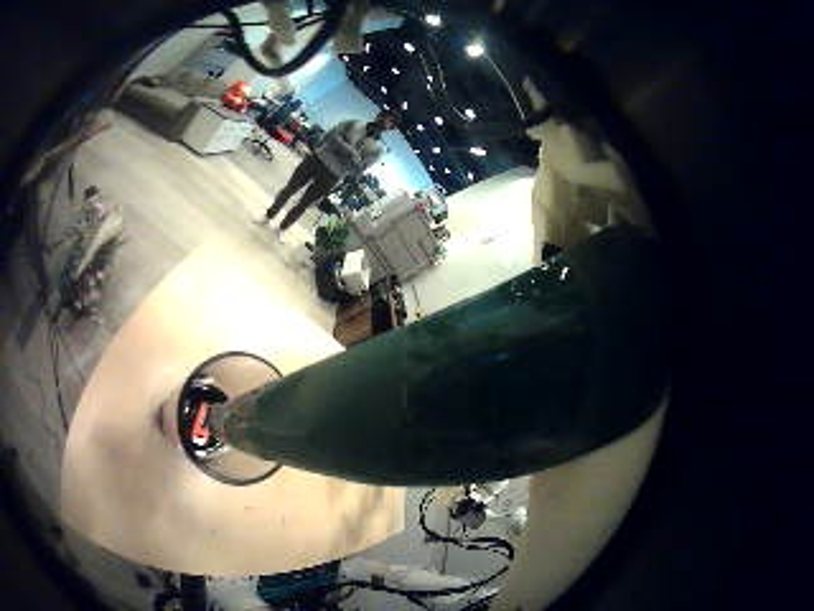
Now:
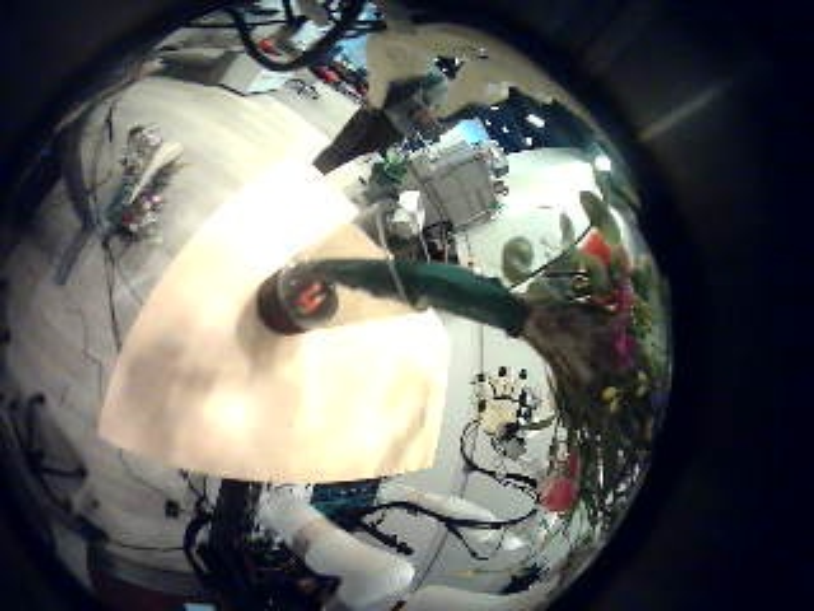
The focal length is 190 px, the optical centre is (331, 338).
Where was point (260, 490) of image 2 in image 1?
[205, 578]
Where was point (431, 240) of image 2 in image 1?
[378, 296]
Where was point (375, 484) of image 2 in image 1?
[335, 564]
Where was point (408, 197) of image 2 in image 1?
[352, 258]
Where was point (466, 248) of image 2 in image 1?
[413, 298]
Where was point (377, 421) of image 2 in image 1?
[318, 513]
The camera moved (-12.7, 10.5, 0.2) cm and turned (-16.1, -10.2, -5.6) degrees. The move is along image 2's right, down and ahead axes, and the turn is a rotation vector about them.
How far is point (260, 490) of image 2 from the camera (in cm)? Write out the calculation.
Match in image 1: (205, 578)
Lens distortion: too large to triangulate
Estimated depth ≈ 32.2 cm
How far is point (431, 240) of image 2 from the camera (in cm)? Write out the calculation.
Match in image 1: (378, 296)
Lens distortion: too large to triangulate
Estimated depth ≈ 169.4 cm
